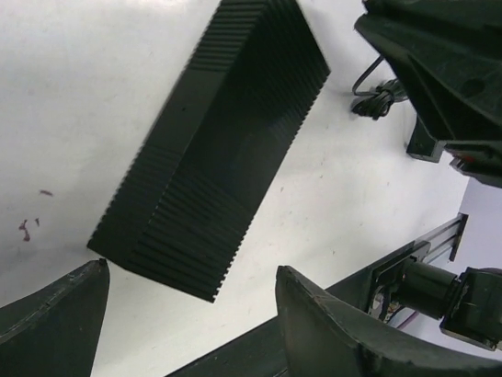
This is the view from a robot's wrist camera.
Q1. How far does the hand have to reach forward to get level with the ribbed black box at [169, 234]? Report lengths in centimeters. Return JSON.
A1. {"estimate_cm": 2.0}

